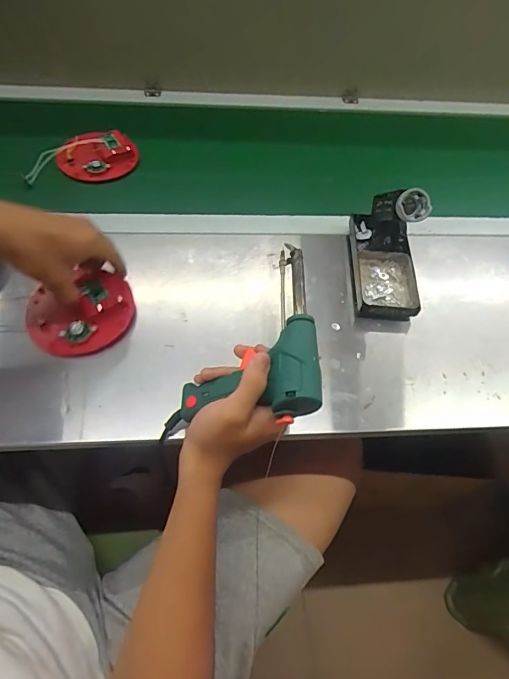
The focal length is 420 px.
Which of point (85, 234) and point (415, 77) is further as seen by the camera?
point (415, 77)

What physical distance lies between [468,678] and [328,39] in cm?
136.2

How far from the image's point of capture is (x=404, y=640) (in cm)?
87.6

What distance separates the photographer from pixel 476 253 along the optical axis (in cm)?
61.4

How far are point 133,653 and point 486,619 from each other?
81.7 cm

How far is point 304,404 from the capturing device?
0.36 meters

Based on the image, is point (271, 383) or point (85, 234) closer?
point (271, 383)

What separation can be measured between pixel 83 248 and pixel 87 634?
398 mm

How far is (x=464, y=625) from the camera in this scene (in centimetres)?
92.0

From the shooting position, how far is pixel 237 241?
1.942 ft

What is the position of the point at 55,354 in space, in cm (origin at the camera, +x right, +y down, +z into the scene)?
(-22.3, 1.6, 47.1)

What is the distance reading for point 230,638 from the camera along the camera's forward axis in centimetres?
44.0

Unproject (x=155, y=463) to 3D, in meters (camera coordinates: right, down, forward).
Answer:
(-0.237, 0.295, 1.005)

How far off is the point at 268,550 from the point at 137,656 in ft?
0.52

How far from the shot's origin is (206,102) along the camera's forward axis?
0.78 metres

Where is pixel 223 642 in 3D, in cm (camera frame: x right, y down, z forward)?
(-3.2, 31.4, 43.5)

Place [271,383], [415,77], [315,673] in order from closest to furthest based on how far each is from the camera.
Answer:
[271,383] < [315,673] < [415,77]

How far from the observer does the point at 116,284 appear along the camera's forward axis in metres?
0.52

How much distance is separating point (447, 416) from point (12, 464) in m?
0.54

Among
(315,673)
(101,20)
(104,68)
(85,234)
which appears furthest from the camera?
(315,673)

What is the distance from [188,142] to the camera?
2.353ft

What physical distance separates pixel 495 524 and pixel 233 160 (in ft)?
3.17

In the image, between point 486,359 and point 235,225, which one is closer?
point 486,359
